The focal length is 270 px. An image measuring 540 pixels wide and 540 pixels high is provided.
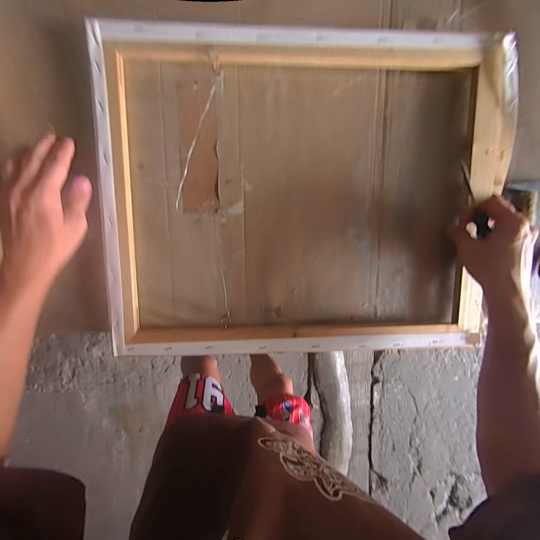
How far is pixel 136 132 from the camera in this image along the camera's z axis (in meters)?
0.339

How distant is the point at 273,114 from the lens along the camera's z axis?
0.359 metres

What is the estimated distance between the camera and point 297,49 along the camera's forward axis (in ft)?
1.076

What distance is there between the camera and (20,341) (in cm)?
26.4

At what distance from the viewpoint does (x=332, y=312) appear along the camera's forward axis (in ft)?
1.272

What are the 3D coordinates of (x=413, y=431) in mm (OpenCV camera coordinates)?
(717, 809, 1309)

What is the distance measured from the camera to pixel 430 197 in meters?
0.373

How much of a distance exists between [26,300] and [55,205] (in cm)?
10.4

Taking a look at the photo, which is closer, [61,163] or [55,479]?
[55,479]

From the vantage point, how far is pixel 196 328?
37.1 cm

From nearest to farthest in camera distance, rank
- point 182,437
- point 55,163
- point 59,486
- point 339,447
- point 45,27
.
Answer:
point 59,486 → point 55,163 → point 45,27 → point 182,437 → point 339,447

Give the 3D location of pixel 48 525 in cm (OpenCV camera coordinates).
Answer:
(-18.2, 21.1, 21.4)

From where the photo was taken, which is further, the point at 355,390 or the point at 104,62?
the point at 355,390

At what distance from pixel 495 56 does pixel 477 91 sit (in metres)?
0.041

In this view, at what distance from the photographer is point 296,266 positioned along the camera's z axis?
14.94 inches

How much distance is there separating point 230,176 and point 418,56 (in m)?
0.278

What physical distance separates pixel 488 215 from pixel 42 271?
512 millimetres

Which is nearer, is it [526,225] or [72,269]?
[526,225]

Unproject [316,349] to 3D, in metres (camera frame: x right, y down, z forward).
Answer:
(0.064, 0.111, 0.367)

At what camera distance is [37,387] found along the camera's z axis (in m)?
1.136

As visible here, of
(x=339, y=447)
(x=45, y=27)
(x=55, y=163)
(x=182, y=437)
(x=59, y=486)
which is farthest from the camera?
(x=339, y=447)

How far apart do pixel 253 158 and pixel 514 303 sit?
0.351m

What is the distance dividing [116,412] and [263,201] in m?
1.291
